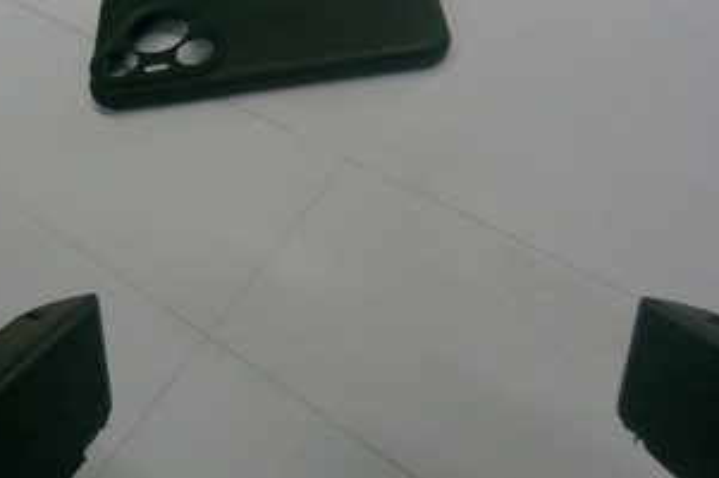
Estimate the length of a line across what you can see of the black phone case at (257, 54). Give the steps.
Actual size ≈ 15.9 cm
Edge pixels: (96, 54), (445, 54)
Apparent size = 445 - 96 = 349 px
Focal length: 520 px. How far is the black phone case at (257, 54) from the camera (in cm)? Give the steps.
Depth = focal length × actual size / apparent size = 520 × 15.9 / 349 = 23.7 cm
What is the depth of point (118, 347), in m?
0.191
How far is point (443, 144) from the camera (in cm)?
21.3
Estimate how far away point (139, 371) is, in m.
0.185
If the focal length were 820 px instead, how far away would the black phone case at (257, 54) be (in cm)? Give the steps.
Depth = focal length × actual size / apparent size = 820 × 15.9 / 349 = 37.4 cm
